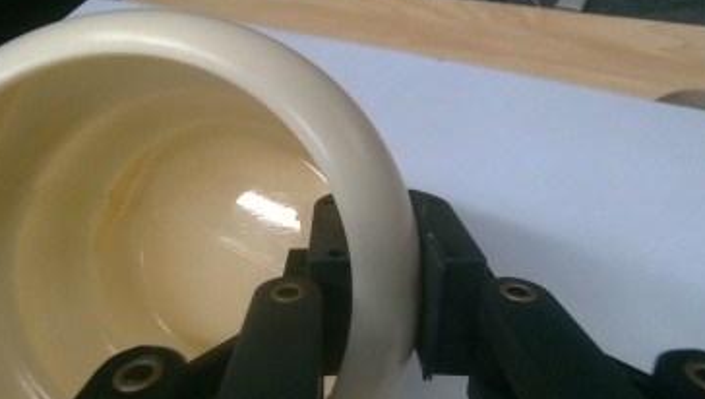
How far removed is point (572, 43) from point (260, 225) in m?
0.26

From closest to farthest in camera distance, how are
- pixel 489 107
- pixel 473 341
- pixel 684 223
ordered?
pixel 473 341, pixel 684 223, pixel 489 107

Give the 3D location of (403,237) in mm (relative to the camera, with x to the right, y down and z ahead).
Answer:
(10, 7, 80)

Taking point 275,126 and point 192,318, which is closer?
point 275,126

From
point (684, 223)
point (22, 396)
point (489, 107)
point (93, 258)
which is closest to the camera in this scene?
point (22, 396)

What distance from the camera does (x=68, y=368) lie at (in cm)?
14.7

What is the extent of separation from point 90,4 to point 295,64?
48.1 cm

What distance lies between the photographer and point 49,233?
14.9cm

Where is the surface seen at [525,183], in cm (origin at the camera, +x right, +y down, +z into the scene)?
(9.1, -0.9, 22.6)

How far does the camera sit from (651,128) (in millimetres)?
230

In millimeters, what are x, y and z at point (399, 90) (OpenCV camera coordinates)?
(31, -72, 281)

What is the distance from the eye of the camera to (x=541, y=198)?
219mm

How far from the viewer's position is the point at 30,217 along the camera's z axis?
13.8 centimetres

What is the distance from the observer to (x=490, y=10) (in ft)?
1.11

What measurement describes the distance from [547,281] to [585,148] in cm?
8.3

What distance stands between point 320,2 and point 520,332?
391mm

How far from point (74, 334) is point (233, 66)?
0.14 m

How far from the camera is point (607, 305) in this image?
0.607 feet

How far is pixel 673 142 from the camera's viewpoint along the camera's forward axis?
0.22 meters

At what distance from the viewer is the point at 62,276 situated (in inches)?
6.20

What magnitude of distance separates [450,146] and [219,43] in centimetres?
18.5

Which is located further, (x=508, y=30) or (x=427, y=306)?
(x=508, y=30)

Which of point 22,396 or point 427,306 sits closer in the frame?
point 427,306
